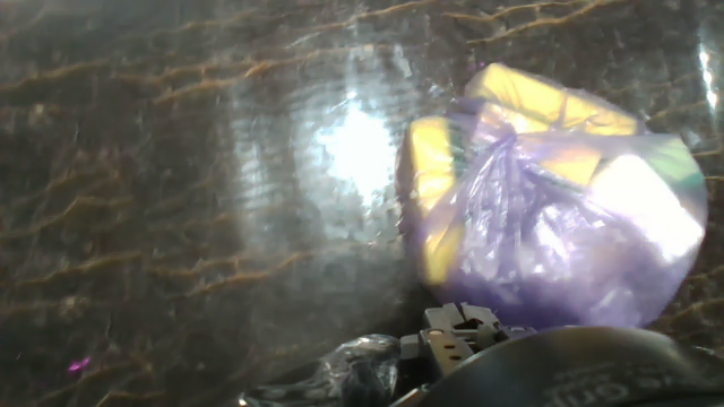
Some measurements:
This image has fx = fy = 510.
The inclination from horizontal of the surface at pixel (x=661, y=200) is 28 deg.
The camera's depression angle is 88 deg.
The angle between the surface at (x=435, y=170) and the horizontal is 27 deg.
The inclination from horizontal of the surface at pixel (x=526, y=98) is 40 deg.
